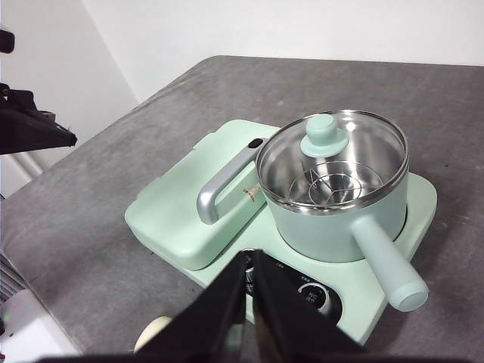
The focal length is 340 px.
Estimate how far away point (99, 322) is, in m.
0.47
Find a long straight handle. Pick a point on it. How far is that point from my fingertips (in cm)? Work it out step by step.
Where the fingertips would meet: pixel (250, 262), depth ≈ 12.3 cm
Long straight handle: pixel (405, 290), depth ≈ 25.9 cm
Ahead = object depth - fingertip depth = 25.9 - 12.3 = 13.6 cm
Right of the fingertips ≈ 11.8 cm
Down from the fingertips ≈ 5.4 cm
Distance = √(ahead² + right² + down²) = √(13.6² + 11.8² + 5.4²) = 18.8 cm
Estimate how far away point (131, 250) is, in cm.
55.3
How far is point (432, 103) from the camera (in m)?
0.60
